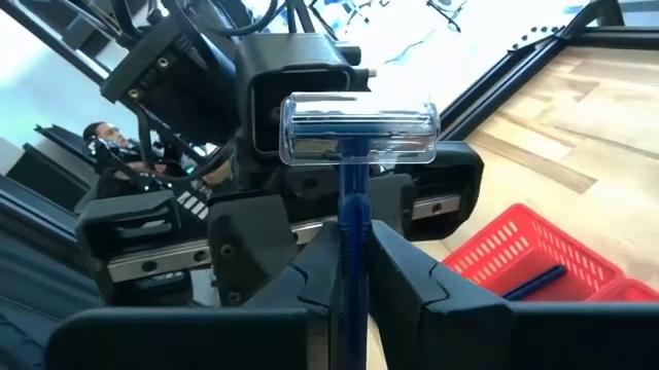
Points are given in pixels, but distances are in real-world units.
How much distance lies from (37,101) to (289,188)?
13.259 ft

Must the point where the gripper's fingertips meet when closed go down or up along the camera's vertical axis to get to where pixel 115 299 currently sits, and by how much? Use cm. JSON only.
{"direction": "down", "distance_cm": 3.4}

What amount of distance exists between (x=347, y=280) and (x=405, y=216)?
7.2 cm

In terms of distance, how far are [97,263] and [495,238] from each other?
1.117 feet

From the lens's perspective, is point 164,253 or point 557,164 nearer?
point 164,253

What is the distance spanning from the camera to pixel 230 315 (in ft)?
0.112

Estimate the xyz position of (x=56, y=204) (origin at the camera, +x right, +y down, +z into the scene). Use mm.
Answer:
(-2398, 182, 2932)

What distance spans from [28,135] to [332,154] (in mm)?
4081

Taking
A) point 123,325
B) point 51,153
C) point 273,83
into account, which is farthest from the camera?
point 51,153

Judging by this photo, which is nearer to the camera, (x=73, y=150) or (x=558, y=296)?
(x=558, y=296)

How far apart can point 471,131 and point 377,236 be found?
507 mm

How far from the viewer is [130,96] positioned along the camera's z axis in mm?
183

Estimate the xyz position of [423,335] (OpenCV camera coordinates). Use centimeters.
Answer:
(1.7, 2.8, 6.0)

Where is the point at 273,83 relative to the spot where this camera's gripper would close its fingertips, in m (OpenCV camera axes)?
(-0.033, -0.060, 0.030)

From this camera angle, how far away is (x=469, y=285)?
6.5cm

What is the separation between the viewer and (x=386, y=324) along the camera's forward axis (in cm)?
8.2

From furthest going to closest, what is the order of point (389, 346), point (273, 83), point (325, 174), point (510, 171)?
point (510, 171) > point (325, 174) > point (273, 83) > point (389, 346)

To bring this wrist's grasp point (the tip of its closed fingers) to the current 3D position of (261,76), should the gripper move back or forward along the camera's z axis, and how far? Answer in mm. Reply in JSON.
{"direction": "forward", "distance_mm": 28}

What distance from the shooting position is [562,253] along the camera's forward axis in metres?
0.307

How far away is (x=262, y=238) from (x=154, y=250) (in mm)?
52

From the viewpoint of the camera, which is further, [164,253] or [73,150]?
[73,150]

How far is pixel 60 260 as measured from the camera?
43.7cm

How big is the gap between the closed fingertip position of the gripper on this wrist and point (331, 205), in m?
0.060

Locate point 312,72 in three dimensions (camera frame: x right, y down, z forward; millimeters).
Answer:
(-6, -46, 140)

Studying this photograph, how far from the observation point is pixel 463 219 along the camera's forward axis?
0.198 m

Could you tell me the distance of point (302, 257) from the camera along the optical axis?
0.079m

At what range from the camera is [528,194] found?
0.400 m
